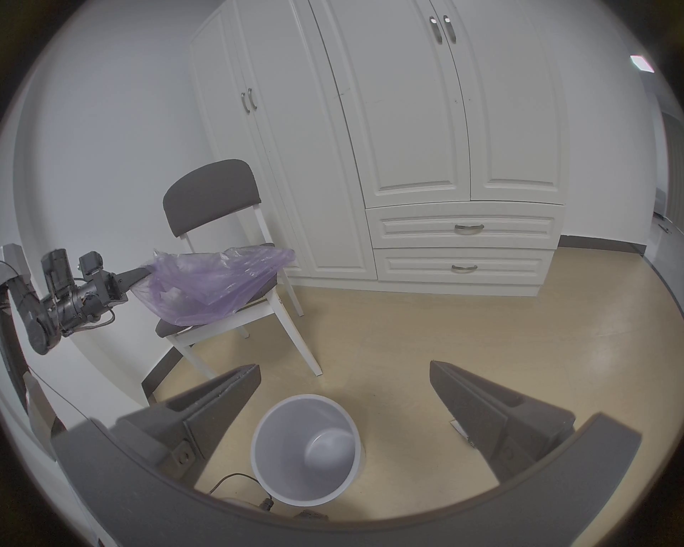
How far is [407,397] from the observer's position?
0.499 metres

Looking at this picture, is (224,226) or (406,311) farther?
(224,226)

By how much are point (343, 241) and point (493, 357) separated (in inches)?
30.43

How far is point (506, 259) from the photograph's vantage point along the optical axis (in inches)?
23.43

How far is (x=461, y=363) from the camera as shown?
532 millimetres

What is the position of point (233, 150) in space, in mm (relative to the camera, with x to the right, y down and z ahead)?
(-559, -635, 751)

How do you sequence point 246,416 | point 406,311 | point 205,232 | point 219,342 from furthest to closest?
1. point 205,232
2. point 219,342
3. point 406,311
4. point 246,416

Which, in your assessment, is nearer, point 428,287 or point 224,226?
point 428,287

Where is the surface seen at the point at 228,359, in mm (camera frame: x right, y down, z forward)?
(-566, 425, 785)

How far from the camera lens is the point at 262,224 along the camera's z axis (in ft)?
2.252

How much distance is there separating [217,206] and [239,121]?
47.0 centimetres

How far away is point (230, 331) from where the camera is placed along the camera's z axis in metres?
0.965

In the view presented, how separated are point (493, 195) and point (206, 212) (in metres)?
1.039

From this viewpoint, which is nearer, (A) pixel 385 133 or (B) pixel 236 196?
(A) pixel 385 133

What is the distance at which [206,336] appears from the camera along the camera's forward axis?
1.360 feet

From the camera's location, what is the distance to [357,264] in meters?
0.908

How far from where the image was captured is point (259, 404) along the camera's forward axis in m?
0.572

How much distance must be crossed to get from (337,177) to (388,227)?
285 millimetres

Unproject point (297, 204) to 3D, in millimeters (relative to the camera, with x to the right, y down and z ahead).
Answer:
(-210, -327, 824)

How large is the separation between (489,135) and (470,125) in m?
0.069

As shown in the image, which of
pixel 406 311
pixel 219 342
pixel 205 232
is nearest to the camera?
pixel 406 311

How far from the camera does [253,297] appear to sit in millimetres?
399

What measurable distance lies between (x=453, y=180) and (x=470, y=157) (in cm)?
9.8
